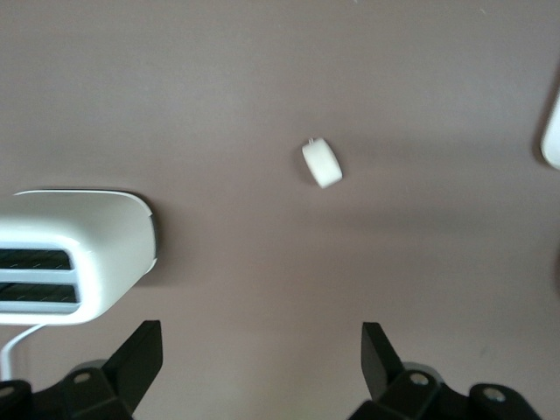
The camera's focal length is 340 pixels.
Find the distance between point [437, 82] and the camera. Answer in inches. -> Roughly 17.8 inches.
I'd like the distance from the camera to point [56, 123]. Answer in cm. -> Estimated at 47.7 centimetres.
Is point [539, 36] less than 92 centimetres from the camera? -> yes
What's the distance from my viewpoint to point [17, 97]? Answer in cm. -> 46.9 centimetres.
